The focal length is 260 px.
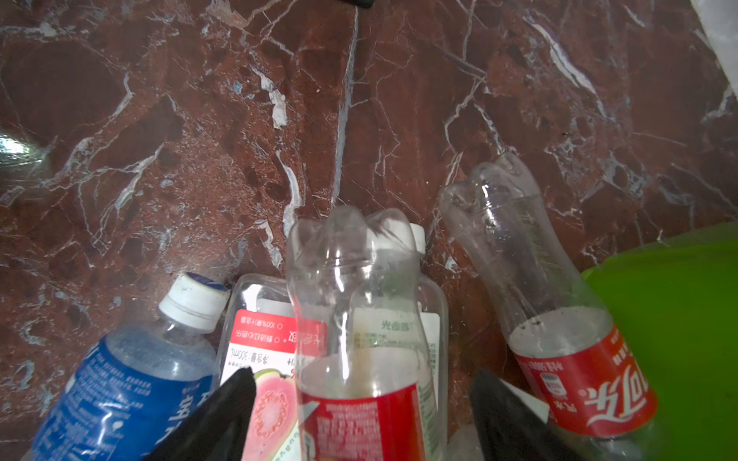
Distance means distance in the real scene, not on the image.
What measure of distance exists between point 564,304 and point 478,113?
16.3cm

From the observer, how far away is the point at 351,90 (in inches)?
8.79

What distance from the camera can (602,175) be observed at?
0.783ft

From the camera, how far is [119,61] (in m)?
0.204

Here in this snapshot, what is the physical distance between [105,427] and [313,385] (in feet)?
0.323

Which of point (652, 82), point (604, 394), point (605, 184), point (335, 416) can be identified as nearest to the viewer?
point (335, 416)

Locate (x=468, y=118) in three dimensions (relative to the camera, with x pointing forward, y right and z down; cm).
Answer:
(23.2, 9.8, -9.6)

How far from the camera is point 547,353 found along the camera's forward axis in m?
0.152

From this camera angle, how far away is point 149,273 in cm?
18.2

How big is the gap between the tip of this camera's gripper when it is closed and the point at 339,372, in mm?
7

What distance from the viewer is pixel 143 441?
12.0 centimetres

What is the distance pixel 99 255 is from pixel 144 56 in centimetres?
14.9

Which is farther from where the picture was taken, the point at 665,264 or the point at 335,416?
the point at 665,264

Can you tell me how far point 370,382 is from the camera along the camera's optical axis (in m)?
0.094

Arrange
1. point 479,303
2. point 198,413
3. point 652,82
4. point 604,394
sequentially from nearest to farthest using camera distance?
point 198,413 → point 604,394 → point 479,303 → point 652,82

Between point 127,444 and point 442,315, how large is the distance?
165mm

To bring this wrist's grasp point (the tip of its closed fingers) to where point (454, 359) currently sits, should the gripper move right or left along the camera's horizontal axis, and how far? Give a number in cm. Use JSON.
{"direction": "right", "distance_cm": 7.3}

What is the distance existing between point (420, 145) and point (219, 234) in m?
0.174

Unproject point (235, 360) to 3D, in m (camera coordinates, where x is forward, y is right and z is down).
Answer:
(0.140, -0.067, 0.064)

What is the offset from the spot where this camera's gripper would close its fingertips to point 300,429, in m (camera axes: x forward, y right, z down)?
(0.010, -0.023, 0.024)

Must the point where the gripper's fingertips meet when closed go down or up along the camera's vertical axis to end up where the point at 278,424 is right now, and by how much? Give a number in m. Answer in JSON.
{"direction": "down", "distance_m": 0.043}

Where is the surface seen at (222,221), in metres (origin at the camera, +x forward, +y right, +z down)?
(0.193, -0.102, -0.008)

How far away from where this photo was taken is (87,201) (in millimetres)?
185

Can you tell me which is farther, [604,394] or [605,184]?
[605,184]

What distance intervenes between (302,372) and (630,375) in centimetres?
17.9

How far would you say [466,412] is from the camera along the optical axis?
190mm
